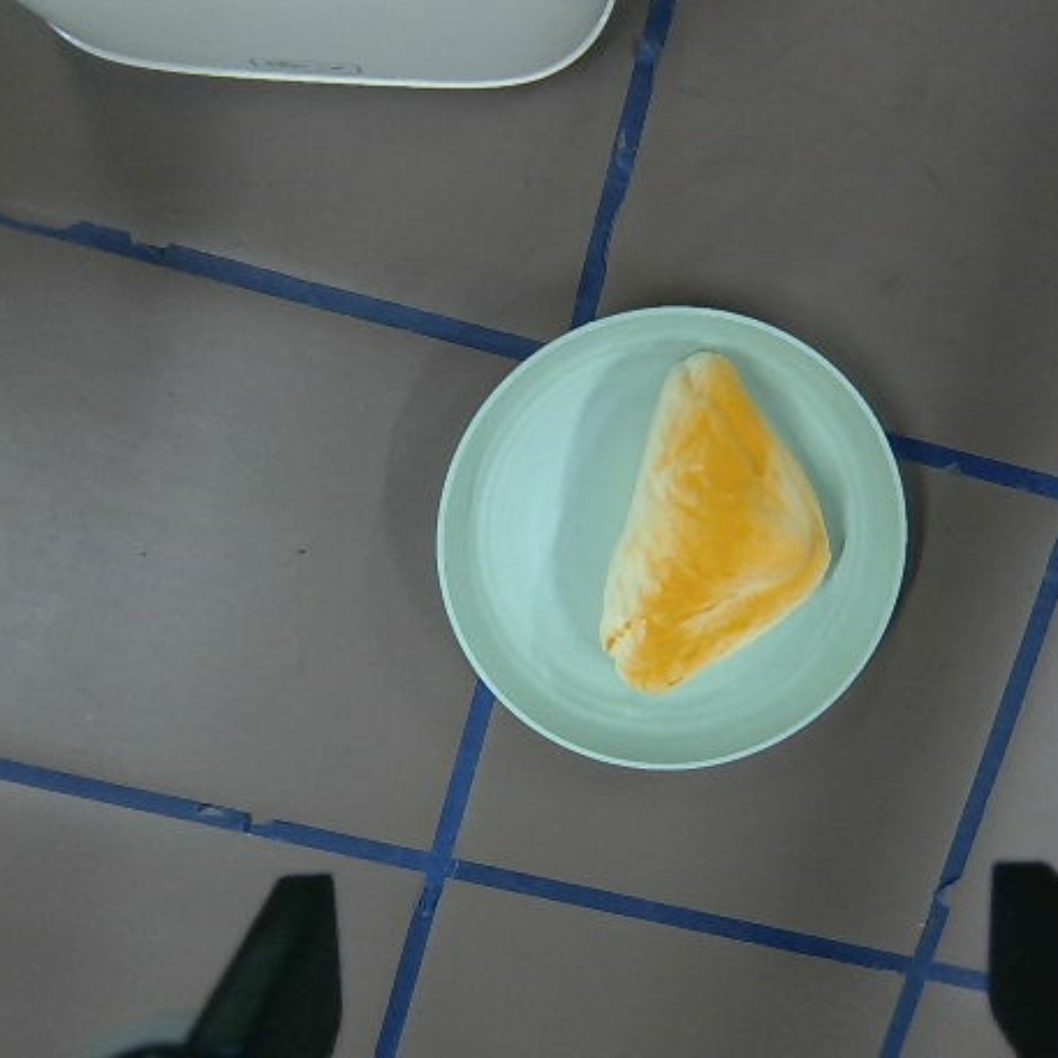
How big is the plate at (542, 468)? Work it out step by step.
Physical size ≈ 20.1 cm
Opposite edges: (438, 537), (904, 537)
Size in pixels = 904 - 438 = 466 px
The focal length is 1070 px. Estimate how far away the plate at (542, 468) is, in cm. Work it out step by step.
Distance from the camera = focal length × physical size / size in pixels = 1070 × 20.1 / 466 = 46.2 cm
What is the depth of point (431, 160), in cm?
44.6
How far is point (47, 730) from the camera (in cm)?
47.6
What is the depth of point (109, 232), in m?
0.444
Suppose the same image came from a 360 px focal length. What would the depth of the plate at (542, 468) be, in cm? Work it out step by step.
Distance from the camera = focal length × physical size / size in pixels = 360 × 20.1 / 466 = 15.5 cm
